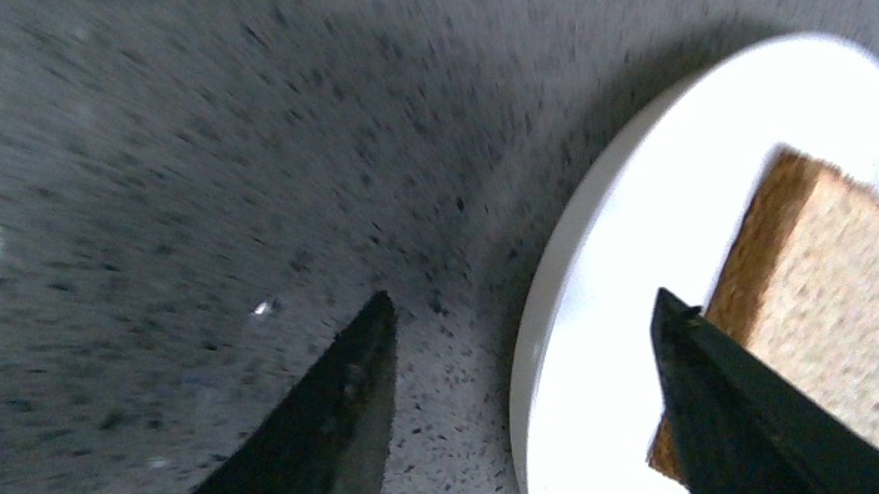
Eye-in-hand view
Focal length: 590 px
Fingertips to the bread near (845, 314): how far? Around 5.1 inches, I'd say.
